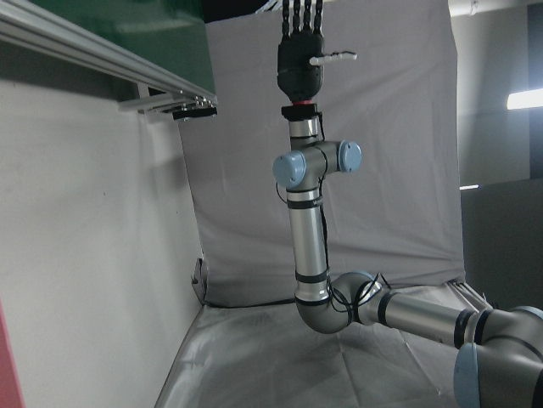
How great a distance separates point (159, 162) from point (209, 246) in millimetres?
415

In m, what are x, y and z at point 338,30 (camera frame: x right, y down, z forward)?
(0.210, -0.556, 1.260)

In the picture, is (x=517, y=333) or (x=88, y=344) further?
(x=517, y=333)

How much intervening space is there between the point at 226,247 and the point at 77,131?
0.78 meters

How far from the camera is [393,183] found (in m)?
1.34

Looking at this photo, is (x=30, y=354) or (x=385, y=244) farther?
(x=385, y=244)

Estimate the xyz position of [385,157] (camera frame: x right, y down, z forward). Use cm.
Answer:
(38.1, -15.4, 132.6)

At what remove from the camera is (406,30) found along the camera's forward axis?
4.096ft

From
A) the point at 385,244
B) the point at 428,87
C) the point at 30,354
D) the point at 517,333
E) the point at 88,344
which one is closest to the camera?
the point at 30,354

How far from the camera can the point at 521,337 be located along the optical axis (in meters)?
0.71

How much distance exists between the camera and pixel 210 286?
138.9 cm

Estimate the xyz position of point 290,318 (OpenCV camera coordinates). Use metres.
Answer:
(0.056, 0.362, 1.239)

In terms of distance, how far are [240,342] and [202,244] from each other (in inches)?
16.22

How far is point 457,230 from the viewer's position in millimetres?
1362

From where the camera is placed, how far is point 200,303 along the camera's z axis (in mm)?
1323

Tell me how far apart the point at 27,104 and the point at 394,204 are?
43.61 inches

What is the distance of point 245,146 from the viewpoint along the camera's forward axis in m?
1.33

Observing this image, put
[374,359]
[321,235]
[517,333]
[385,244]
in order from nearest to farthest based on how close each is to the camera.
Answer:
[517,333] < [321,235] < [374,359] < [385,244]

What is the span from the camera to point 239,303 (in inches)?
53.59

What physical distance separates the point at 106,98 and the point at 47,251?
1.291 feet

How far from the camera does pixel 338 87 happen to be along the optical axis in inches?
50.90

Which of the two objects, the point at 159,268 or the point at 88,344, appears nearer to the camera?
the point at 88,344

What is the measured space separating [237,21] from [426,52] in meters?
0.62
